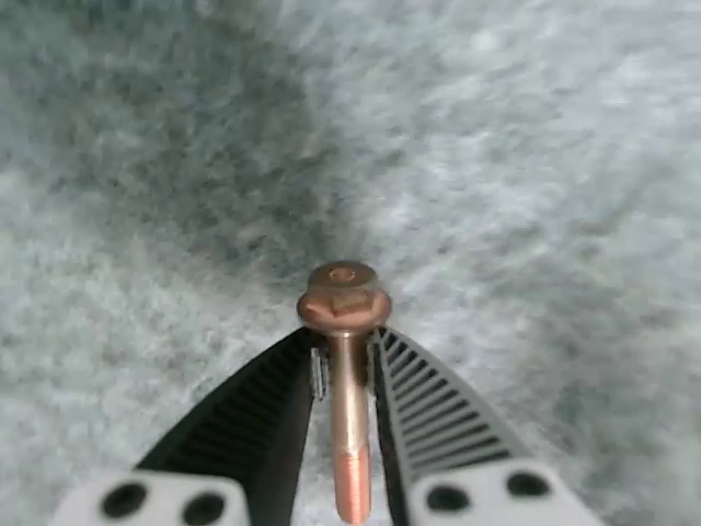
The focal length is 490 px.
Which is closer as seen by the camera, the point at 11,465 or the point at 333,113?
the point at 333,113

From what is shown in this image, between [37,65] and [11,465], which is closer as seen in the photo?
[37,65]

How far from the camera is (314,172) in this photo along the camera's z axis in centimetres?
12.6

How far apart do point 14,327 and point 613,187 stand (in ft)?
0.538

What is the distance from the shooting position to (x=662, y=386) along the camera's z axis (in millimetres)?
152

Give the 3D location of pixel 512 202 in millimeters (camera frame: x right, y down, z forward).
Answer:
(43, -17, 132)

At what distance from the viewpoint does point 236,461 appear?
0.083m

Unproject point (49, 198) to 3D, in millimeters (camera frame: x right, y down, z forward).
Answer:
(-75, -16, 123)

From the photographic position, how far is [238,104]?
0.393 ft

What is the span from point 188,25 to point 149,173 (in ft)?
0.118

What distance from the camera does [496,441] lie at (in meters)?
0.085

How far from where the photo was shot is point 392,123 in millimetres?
124

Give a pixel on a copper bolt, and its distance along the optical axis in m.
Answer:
(345, 362), 0.115 m

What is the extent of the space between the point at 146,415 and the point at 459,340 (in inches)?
3.63

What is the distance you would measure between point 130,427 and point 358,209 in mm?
90

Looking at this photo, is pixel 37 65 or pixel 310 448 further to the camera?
pixel 310 448

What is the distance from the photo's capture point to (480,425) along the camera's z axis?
8.8 cm

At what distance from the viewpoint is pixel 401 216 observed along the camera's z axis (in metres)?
0.131
